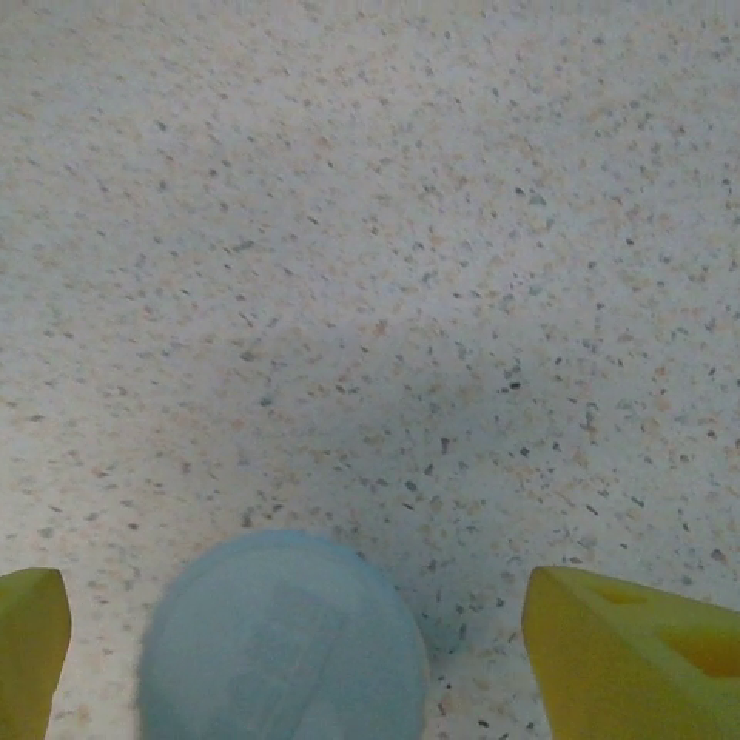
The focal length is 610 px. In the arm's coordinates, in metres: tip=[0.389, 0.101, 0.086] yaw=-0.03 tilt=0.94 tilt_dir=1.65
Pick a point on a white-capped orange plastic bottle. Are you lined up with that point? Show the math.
White-capped orange plastic bottle: at (281, 639)
Spot straight below the gripper: (294, 600)
Gap right in the picture: about 0.000 m
Gap up in the picture: about -0.006 m
Picture right, in the arm's axes = (cos(yaw), sin(yaw)) = (cos(-0.03), sin(-0.03)) = (1.000, -0.030)
Picture up, in the arm's axes = (-sin(yaw), cos(yaw)) = (0.030, 1.000)
Move = gap right * picture right + gap up * picture up = 0.000 * (1.000, -0.030) + (-0.006) * (0.030, 1.000) = (0.000, -0.006) m
Target = tip + move = (0.389, 0.101) + (0.000, -0.006) = (0.389, 0.095) m
Length of the move = sqrt(0.000^2 + (-0.006)^2) = 0.006 m
Lined up (within 0.02 m)? 0.006 < 0.02, so yes
